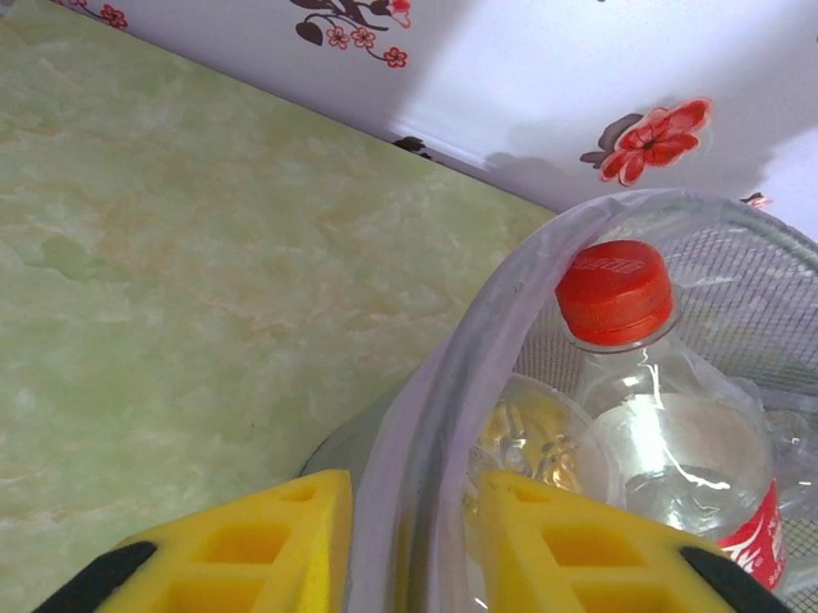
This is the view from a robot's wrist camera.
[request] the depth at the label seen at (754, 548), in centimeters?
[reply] 15 centimeters
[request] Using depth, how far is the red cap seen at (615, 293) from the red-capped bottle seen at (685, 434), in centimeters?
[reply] 5 centimeters
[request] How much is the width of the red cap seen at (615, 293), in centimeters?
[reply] 3 centimeters
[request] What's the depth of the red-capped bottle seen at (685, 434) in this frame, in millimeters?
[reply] 147 millimeters
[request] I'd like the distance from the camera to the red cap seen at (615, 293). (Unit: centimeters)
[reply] 13 centimeters
